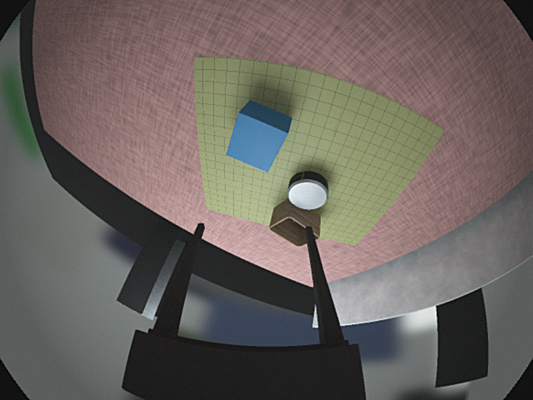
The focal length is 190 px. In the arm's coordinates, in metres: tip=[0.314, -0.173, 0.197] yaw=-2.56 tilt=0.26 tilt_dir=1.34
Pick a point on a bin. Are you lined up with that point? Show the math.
Bin: at (292, 227)
Spot straight below the gripper: (280, 140)
Gap right in the picture ≈ 0.046 m
Gap up in the picture ≈ -0.277 m
Picture right, in the arm's axes = (cos(yaw), sin(yaw)) = (cos(-2.56), sin(-2.56)) = (-0.836, -0.549)
Picture up, in the arm's axes = (-sin(yaw), cos(yaw)) = (0.549, -0.836)
Move = gap right × picture right + gap up × picture up = 0.046 × (-0.836, -0.549) + (-0.277) × (0.549, -0.836) = (-0.191, 0.206) m
New position = tip + move = (0.314, -0.173) + (-0.191, 0.206) = (0.123, 0.033) m
Distance to move = √((-0.191)² + 0.206²) = 0.281 m
Lined up (within 0.02 m)? 0.281 ≥ 0.02, so no
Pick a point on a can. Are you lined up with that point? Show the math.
Can: at (308, 190)
Spot straight below the gripper: (280, 140)
Gap right in the picture ≈ 0.060 m
Gap up in the picture ≈ -0.116 m
Picture right, in the arm's axes = (cos(yaw), sin(yaw)) = (cos(-2.56), sin(-2.56)) = (-0.836, -0.549)
Picture up, in the arm's axes = (-sin(yaw), cos(yaw)) = (0.549, -0.836)
Move = gap right × picture right + gap up × picture up = 0.060 × (-0.836, -0.549) + (-0.116) × (0.549, -0.836) = (-0.114, 0.064) m
New position = tip + move = (0.314, -0.173) + (-0.114, 0.064) = (0.200, -0.109) m
Distance to move = √((-0.114)² + 0.064²) = 0.131 m
Lined up (within 0.02 m)? 0.131 ≥ 0.02, so no
